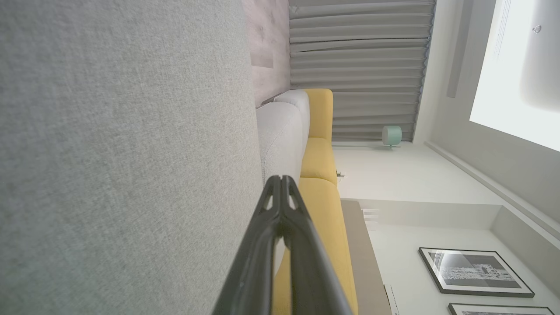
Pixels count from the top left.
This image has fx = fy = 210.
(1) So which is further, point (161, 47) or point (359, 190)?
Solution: Point (359, 190).
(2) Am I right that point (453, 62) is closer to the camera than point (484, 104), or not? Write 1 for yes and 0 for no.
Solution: 0
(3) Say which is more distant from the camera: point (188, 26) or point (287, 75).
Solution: Point (287, 75).
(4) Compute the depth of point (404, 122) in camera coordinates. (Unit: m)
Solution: Roughly 3.50 m.
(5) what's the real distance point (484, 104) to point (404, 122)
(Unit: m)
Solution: Roughly 1.13 m.
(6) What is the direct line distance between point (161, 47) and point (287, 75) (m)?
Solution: Roughly 3.14 m.
